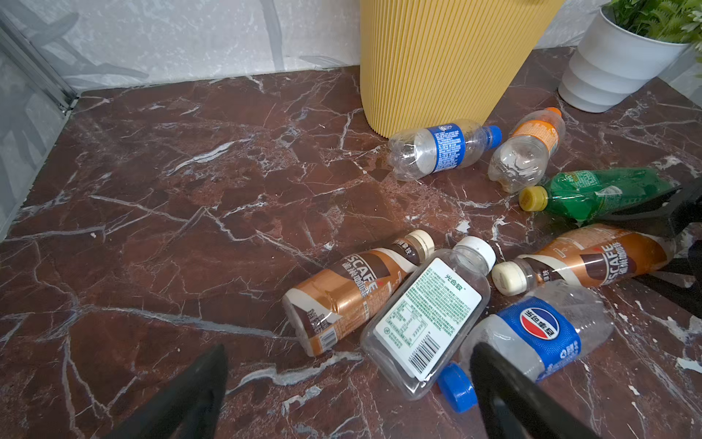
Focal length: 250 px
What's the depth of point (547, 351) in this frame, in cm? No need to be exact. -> 19 centimeters
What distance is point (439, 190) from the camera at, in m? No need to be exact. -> 0.34 meters
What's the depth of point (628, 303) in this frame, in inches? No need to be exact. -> 11 inches
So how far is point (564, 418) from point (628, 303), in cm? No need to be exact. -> 34 centimeters
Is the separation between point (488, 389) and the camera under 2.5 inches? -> no
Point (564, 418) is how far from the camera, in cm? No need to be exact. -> 6 centimeters
